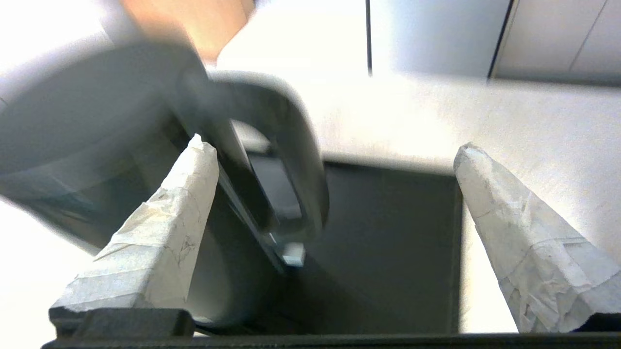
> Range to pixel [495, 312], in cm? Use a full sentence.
The z-distance from the camera to pixel [495, 312] is 27.0 centimetres.
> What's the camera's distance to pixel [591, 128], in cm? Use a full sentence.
The range from the camera to pixel [591, 128] is 37.6 centimetres.
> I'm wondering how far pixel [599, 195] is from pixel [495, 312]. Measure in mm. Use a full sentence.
Pixel [599, 195] lies at a distance from pixel [495, 312] of about 177 millimetres.
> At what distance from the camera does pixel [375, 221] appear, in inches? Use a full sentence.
The camera is separated from pixel [375, 221] by 13.7 inches.
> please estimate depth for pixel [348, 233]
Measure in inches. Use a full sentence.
Pixel [348, 233] has a depth from the camera of 13.6 inches.
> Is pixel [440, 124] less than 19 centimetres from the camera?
Nope
